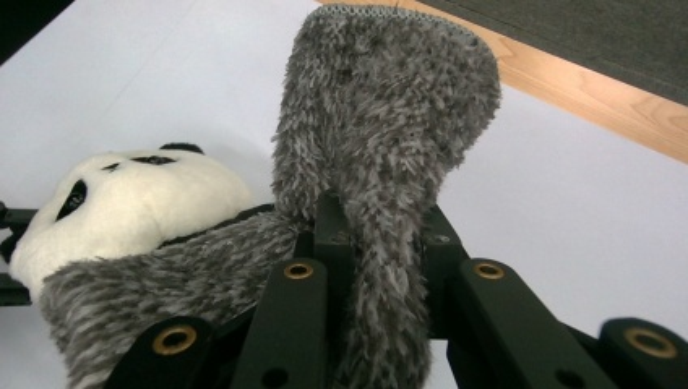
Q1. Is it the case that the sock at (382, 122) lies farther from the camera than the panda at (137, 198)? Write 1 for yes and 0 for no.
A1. 0

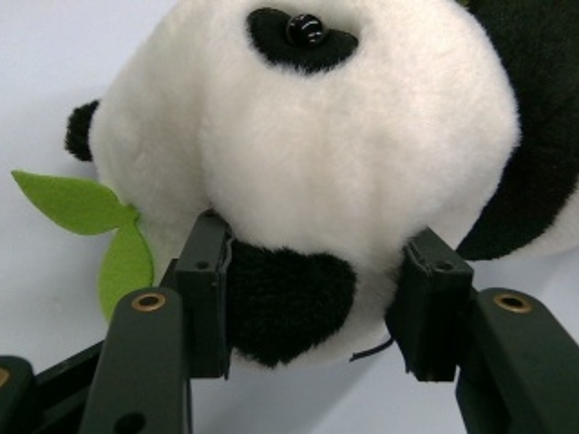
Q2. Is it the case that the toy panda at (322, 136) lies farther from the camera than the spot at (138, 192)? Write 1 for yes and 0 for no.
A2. 0

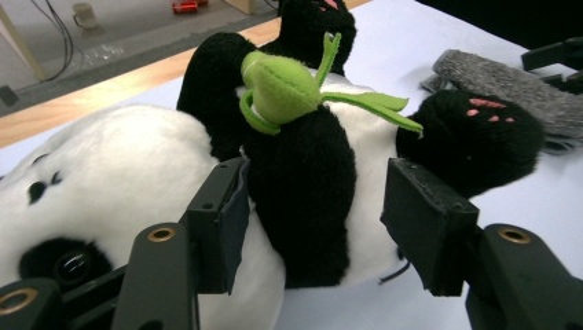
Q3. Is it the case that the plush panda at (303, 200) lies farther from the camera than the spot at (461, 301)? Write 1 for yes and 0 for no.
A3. 0

